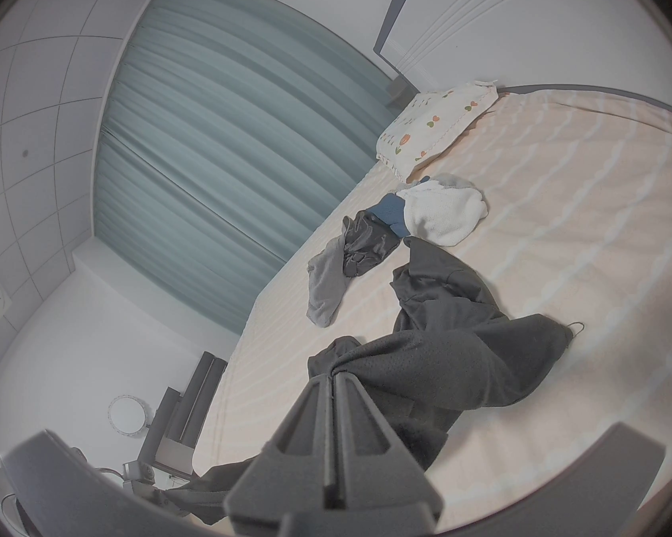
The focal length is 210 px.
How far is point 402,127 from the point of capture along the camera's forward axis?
2.487ft

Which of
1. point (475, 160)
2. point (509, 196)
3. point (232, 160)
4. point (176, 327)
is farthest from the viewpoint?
point (176, 327)

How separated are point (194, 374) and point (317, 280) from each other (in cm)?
262.6

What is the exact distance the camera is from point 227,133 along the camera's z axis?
4.218 feet

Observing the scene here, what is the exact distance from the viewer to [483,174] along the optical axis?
361 millimetres

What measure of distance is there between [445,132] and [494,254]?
470 mm

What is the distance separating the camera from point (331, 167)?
4.787 feet

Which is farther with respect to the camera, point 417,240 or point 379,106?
point 379,106

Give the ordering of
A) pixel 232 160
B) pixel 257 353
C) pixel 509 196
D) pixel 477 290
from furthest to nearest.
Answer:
pixel 232 160 > pixel 257 353 > pixel 509 196 > pixel 477 290

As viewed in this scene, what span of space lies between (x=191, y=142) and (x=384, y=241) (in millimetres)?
1820

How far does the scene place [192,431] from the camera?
1624 millimetres

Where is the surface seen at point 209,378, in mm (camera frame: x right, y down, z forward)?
(-1609, 1416, 2179)

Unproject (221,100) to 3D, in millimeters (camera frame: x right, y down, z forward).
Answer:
(-837, -1252, 1134)

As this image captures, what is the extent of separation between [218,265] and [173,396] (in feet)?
5.43

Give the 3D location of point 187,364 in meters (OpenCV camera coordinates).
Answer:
(-2.021, 1.320, 2.251)

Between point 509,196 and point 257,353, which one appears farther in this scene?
point 257,353

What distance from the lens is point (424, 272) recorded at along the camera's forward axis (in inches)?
13.31

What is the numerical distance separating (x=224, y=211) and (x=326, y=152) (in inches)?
41.12

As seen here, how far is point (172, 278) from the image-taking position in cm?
221.6

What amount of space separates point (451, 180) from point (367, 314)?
0.33 meters

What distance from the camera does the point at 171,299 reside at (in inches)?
92.54

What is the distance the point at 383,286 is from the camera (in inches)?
17.69

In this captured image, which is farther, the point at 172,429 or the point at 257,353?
the point at 172,429
